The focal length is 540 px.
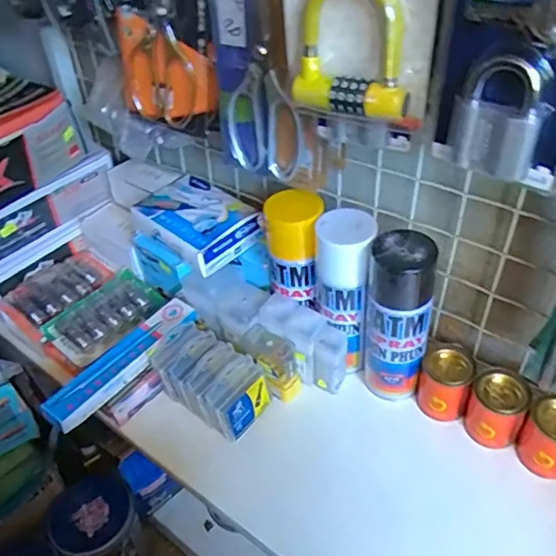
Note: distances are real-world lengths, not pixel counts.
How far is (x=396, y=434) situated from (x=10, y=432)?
18.03 inches

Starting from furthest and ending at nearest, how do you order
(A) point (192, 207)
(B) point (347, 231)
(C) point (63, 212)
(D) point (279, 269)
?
(C) point (63, 212)
(A) point (192, 207)
(D) point (279, 269)
(B) point (347, 231)

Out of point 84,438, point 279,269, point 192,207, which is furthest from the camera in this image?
point 84,438

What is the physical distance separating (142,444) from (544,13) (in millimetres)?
555

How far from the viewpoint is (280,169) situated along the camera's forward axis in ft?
1.840

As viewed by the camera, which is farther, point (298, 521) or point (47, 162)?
point (47, 162)

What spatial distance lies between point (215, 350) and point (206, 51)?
329mm

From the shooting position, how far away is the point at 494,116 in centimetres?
32.3

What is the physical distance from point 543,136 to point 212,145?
48.9 centimetres

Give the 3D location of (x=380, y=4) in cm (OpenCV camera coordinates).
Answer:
(6.7, -18.0, 35.5)

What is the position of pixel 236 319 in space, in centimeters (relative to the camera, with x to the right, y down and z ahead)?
(-4.8, 4.8, 63.0)

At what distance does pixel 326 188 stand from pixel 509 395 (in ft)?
0.964

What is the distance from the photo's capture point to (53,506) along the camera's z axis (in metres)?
0.785

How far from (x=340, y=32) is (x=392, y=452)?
0.445 m

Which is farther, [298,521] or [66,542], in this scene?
[66,542]

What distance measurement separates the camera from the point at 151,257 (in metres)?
0.704

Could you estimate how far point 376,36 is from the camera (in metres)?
0.369

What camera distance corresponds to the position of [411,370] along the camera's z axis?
1.938 ft

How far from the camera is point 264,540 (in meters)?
0.588

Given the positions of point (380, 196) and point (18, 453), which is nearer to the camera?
point (380, 196)

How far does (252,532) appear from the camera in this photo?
591 millimetres

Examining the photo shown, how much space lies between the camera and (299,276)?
0.605 meters

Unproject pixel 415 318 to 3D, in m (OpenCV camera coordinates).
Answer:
(0.136, 0.039, 0.531)
